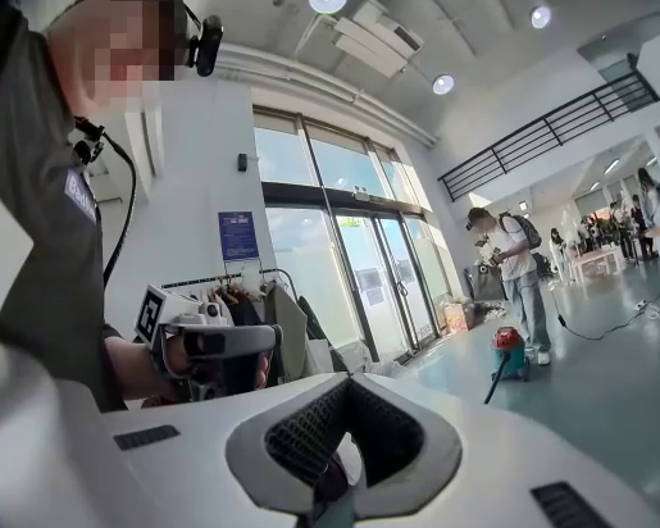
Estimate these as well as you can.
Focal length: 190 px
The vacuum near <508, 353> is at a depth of 1.13m.
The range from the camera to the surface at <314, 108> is 3.08m.
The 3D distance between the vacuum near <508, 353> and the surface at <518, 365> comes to 0.17m.
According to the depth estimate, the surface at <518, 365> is 1.06m from the camera.
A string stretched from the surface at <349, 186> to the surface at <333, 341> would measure 2.45m.
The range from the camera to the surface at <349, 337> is 2.21m.
